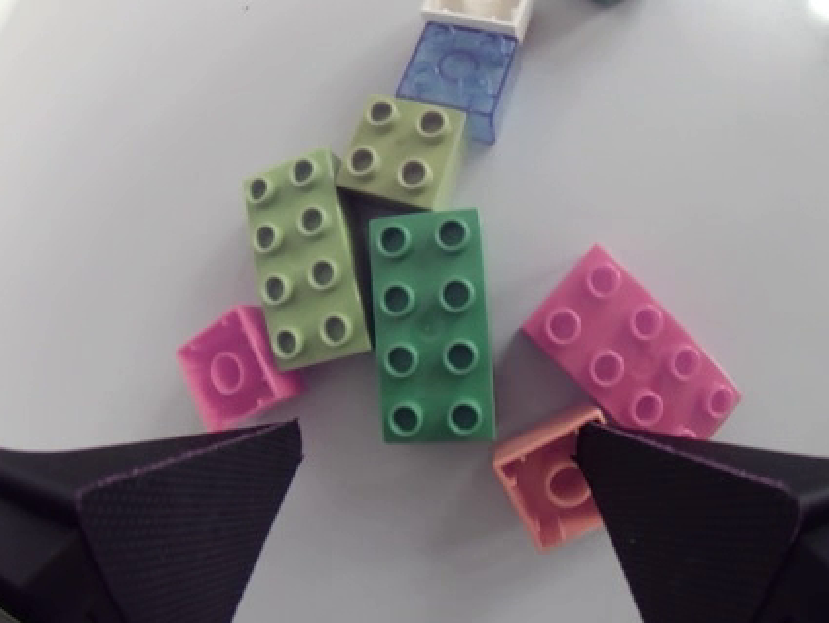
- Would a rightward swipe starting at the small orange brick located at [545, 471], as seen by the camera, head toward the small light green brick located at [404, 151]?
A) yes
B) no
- B)
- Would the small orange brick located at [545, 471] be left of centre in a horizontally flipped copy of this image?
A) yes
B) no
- A)
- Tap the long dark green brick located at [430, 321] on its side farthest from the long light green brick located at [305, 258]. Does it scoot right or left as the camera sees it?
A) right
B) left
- B)
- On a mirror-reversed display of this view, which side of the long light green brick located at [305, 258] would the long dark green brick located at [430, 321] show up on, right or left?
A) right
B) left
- B)
